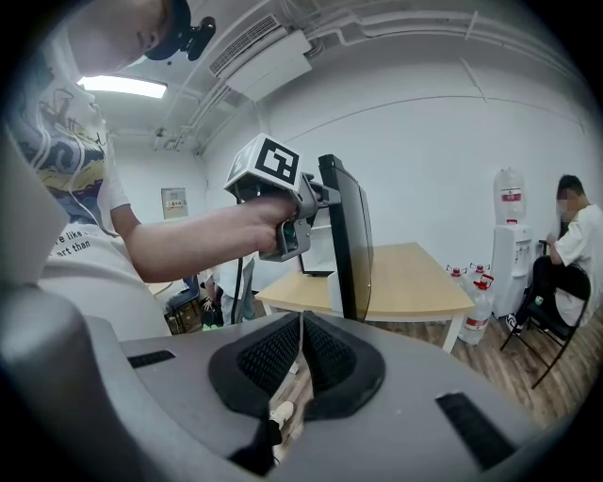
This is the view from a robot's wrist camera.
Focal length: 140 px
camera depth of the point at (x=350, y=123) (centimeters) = 119.1
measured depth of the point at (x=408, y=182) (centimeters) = 108.1
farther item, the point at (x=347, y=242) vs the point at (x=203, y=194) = point at (x=203, y=194)
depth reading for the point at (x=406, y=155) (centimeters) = 103.3
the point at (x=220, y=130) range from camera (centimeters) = 199.3
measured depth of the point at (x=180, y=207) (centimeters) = 212.2
